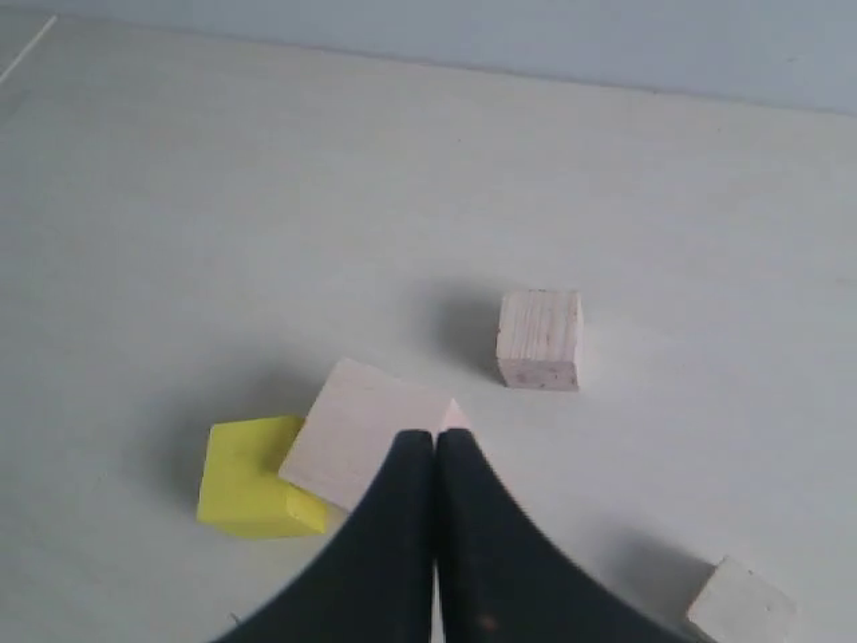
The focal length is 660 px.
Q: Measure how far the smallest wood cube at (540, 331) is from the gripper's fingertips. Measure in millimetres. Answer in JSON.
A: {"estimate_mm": 307}
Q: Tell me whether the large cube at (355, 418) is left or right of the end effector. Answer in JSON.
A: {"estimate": "left"}
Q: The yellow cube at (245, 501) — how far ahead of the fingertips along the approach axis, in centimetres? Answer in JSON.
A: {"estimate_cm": 23.4}
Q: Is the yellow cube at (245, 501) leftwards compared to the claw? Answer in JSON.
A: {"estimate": true}
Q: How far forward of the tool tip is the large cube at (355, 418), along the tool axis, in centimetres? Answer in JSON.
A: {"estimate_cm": 23.8}
